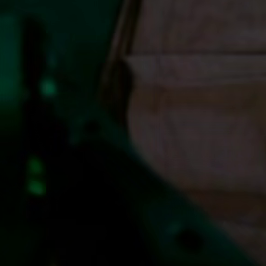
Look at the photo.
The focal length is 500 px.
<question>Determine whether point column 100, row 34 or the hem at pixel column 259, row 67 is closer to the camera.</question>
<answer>point column 100, row 34</answer>
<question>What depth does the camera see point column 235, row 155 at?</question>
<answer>0.245 metres</answer>
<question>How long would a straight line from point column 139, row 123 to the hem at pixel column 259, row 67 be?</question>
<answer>0.069 metres</answer>
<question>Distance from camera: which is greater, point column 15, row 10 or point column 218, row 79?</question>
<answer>point column 218, row 79</answer>
